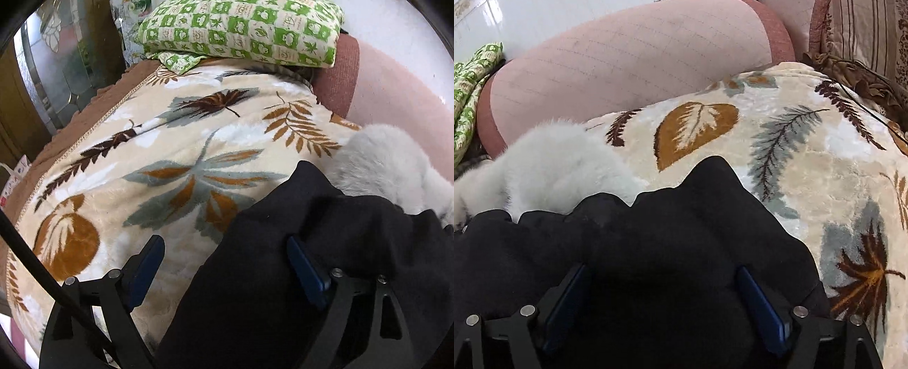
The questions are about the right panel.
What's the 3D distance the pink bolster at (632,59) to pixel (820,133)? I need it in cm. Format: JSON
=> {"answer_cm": 33.9}
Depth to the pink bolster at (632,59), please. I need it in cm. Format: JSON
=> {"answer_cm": 35.6}
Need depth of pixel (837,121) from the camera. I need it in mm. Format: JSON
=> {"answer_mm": 263}
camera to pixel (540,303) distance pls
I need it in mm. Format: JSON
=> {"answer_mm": 68}
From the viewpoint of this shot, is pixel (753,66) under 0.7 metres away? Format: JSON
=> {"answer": true}
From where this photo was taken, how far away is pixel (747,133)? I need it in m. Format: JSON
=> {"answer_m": 0.262}
